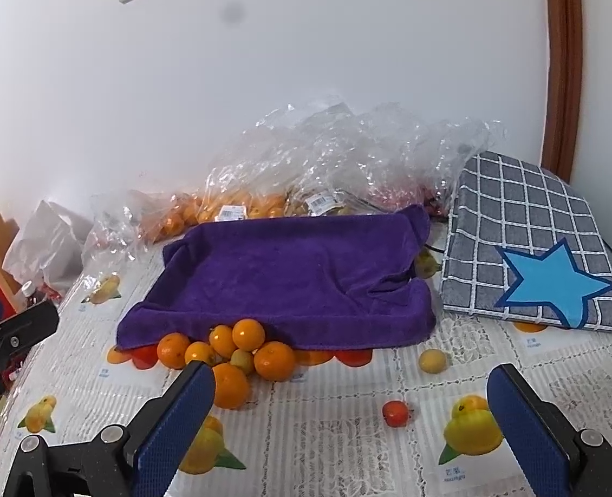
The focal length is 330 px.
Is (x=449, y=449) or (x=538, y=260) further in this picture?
(x=538, y=260)

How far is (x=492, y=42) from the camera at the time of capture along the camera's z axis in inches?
18.55

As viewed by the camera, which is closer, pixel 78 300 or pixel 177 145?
pixel 78 300

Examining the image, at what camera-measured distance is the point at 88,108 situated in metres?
0.584

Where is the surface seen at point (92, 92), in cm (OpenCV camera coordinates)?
(-47.8, -34.3, 56.5)

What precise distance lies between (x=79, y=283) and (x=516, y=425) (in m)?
0.658

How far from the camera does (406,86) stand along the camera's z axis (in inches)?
21.42

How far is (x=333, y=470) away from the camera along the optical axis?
0.222 m

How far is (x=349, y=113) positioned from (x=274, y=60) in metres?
0.171

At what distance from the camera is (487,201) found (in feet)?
1.424

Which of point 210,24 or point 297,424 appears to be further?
point 210,24

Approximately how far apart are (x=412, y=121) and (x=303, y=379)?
1.180 ft

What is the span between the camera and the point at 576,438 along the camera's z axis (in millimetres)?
51

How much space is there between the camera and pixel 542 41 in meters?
0.444

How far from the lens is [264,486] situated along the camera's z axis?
216mm

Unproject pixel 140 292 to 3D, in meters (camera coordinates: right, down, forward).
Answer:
(-0.258, 0.062, 0.467)

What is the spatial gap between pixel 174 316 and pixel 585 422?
0.439m

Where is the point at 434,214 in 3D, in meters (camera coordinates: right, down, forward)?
(0.203, -0.056, 0.503)

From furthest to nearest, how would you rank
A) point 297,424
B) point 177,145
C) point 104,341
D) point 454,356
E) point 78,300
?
point 177,145 → point 78,300 → point 104,341 → point 454,356 → point 297,424

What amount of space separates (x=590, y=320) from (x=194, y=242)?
54.4 centimetres

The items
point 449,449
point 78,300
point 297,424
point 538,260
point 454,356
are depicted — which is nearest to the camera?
point 449,449

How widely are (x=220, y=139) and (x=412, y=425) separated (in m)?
0.584

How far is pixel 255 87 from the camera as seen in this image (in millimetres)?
566
